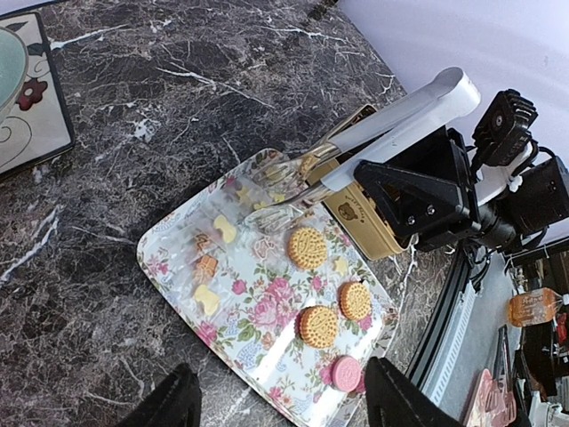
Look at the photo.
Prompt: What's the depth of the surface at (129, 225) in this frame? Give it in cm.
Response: ~25.2 cm

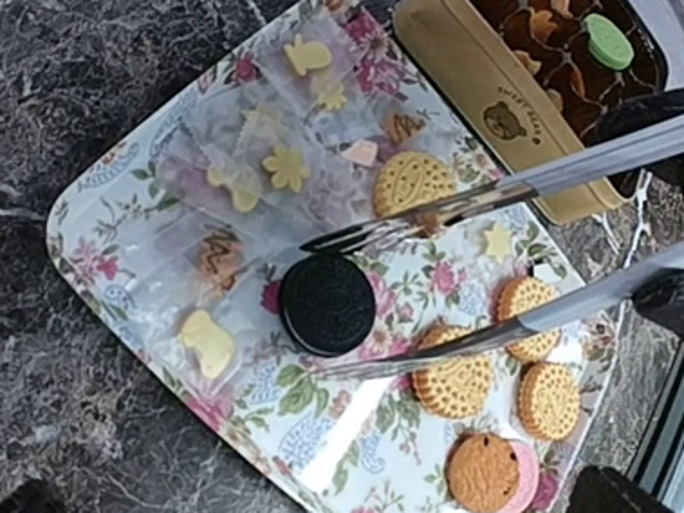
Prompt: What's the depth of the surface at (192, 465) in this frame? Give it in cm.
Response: ~24.4 cm

